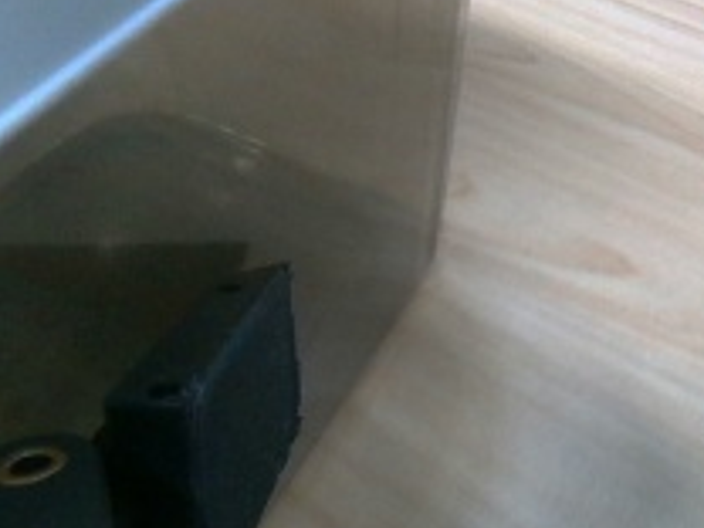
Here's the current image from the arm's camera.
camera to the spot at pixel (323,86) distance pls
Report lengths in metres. about 0.099 metres
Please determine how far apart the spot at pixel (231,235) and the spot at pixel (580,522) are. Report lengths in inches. about 3.8 inches
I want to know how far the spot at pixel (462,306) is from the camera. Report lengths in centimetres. about 18.1 centimetres
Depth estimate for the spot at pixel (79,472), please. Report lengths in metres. about 0.069 metres
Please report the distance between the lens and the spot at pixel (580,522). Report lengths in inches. about 5.6 inches
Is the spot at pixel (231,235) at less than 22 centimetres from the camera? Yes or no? yes
